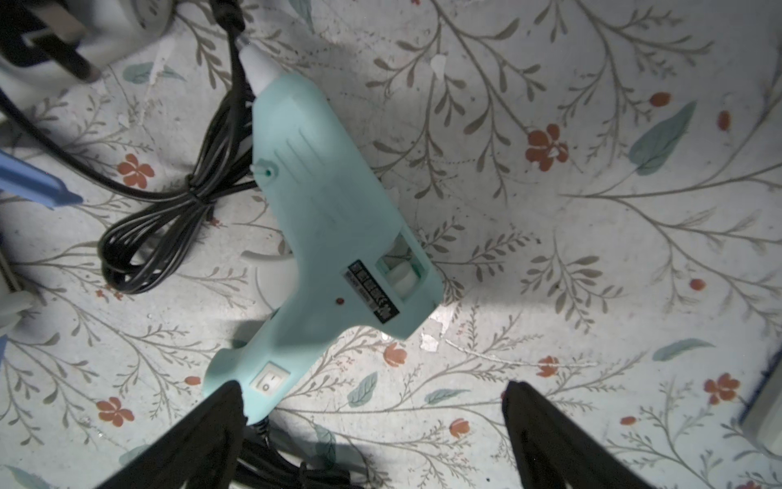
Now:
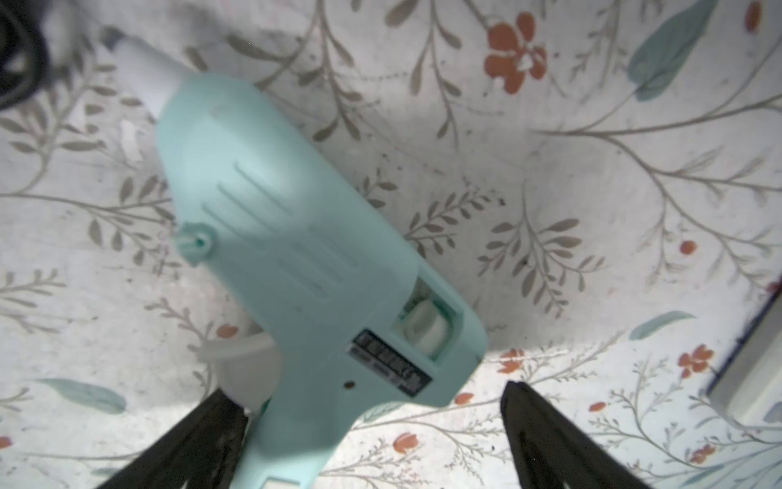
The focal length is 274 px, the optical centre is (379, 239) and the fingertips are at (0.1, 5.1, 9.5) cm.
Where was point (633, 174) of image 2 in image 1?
[641, 225]
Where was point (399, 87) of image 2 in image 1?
[470, 167]
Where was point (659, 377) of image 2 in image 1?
[686, 400]
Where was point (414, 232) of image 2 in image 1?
[475, 259]
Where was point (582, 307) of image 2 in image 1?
[607, 326]
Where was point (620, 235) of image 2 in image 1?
[635, 271]
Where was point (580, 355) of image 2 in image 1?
[608, 369]
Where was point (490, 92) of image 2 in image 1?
[529, 170]
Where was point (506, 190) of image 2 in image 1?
[541, 233]
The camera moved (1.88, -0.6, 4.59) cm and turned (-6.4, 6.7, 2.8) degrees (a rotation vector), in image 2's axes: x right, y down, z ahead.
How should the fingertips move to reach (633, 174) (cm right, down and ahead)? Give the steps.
Match in image 1: (641, 225)
Lens distortion: small
Without the rotation = (641, 225) rotated by (6.4, -6.7, -2.8) degrees = (587, 186)
Shift in x = 587 - 633 = -46 px
Pixels from centre = 587 - 379 = 208 px
Depth = (focal length * move right - pixels from centre * move ahead) / shift = (274 * 1.88 - 208 * 4.59) / (-46) = (515.12 - 954.72) / (-46) = -439.6 / (-46) = 9.6 cm
Right of the camera: about 8.9 cm
Down from the camera: about -2.1 cm
Offset = (right, down, depth) - fingertips = (8.9, -2.1, 9.6) - (0.1, 5.1, 9.5) = (8.8, -7.2, 0.1) cm
If I closed now, would that point be between the fingertips? no
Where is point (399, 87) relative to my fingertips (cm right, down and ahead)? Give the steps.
Match in image 1: (470, 167)
Lens distortion: small
Without the rotation = (470, 167) rotated by (6.4, -6.7, -2.8) degrees = (434, 132)
Shift in y = 132 - 87 = 45 px
Pixels from centre = 132 - 239 = -107 px
Depth = (focal length * move down - pixels from centre * move ahead) / shift = (274 * (-0.6) - (-107) * 4.59) / 45 = (-164.4 - (-491.13)) / 45 = 326.73 / 45 = 7.3 cm
Right of the camera: about 0.6 cm
Down from the camera: about -3.8 cm
Offset = (right, down, depth) - fingertips = (0.6, -3.8, 7.3) - (0.1, 5.1, 9.5) = (0.5, -8.9, -2.2) cm
If I closed now, would that point be between the fingertips? no
